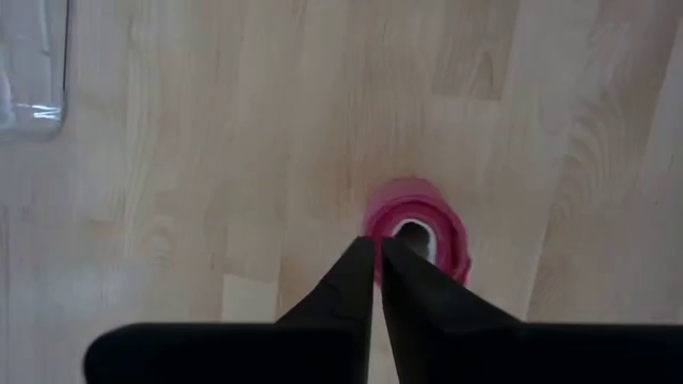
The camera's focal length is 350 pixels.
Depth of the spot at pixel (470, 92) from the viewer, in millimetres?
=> 217 mm
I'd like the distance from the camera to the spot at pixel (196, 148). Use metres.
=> 0.250 m
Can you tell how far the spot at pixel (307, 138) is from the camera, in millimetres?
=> 237 mm
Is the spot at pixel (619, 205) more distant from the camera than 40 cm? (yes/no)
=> No
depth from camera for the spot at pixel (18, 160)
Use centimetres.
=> 27.4 cm
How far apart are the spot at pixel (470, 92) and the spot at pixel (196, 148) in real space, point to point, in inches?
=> 7.5 in
